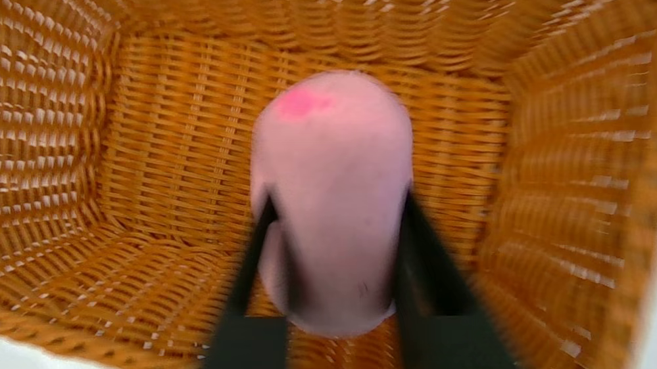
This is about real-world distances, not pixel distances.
(1) How far is point (x=481, y=104) to point (x=97, y=105)? Reply in plain English.
Solution: The real-world distance between point (x=481, y=104) and point (x=97, y=105) is approximately 21.3 centimetres.
(2) More than 10 centimetres between the camera and the basket located at (x=71, y=178)? Answer yes or no.
Solution: yes
(3) Quick sanity check: point (x=97, y=105) more than 38 centimetres out from the camera? Answer yes or no.
Solution: no
(4) how far away is point (x=481, y=104) from the camera in this shot
Reply in plain English.
Solution: The range from the camera to point (x=481, y=104) is 22.7 centimetres.
